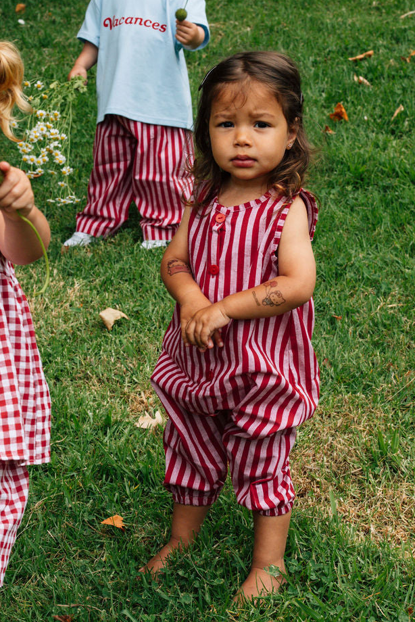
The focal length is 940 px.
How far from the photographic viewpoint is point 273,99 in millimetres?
2377

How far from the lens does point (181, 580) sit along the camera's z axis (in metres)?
2.63

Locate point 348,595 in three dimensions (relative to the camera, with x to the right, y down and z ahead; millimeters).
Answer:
(374, 757, 2494)

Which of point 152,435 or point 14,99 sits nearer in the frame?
point 14,99

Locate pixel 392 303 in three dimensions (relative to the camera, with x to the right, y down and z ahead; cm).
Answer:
(77, -3, 394)

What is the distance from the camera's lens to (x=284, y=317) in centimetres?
245

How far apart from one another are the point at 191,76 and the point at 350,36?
1.27m

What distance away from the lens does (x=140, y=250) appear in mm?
4569

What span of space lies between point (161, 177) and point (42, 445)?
276cm

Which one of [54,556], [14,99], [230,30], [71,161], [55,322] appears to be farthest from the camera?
[230,30]

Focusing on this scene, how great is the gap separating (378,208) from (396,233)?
22 cm

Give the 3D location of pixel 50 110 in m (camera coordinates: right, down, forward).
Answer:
(-0.73, -0.94, 4.37)

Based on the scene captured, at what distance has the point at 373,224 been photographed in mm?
4532

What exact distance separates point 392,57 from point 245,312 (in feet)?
14.6

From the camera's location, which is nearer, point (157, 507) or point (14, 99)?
point (14, 99)

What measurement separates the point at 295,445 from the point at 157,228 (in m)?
1.81

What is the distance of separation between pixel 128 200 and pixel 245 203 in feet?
7.99

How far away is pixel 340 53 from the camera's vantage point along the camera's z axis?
645 centimetres

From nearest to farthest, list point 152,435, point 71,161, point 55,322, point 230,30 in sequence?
1. point 152,435
2. point 55,322
3. point 71,161
4. point 230,30

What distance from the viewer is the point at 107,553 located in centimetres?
274

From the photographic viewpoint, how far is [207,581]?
8.51 feet

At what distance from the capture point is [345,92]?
584 cm
